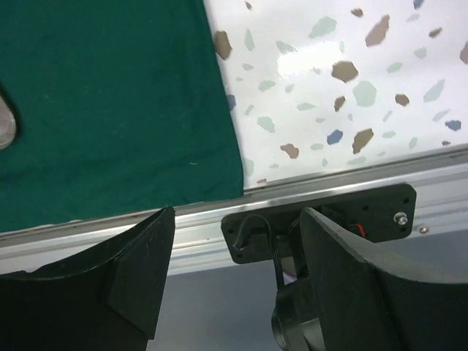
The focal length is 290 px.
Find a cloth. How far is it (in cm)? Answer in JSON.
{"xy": [112, 89], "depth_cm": 23.1}
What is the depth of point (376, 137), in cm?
26.0
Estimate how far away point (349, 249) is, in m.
0.09
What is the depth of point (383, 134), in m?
0.26
